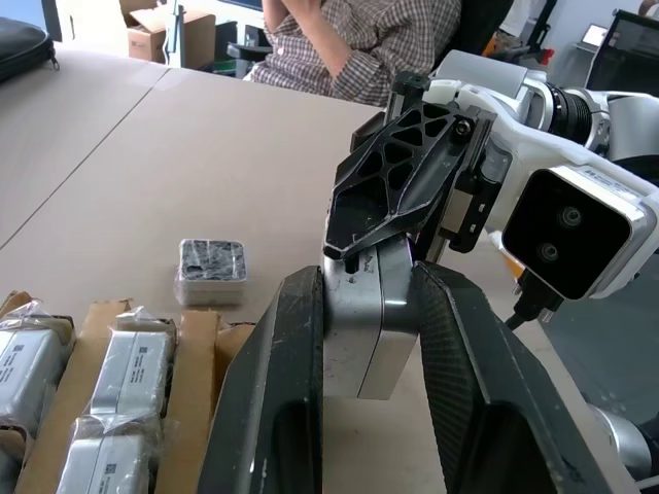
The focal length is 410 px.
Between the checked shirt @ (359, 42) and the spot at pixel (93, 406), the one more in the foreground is the spot at pixel (93, 406).
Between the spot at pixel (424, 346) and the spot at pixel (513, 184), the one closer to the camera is the spot at pixel (424, 346).
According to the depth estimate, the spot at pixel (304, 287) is 0.086 m from the camera.
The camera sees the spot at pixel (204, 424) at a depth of 0.162 m.
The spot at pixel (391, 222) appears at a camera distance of 0.101 m.
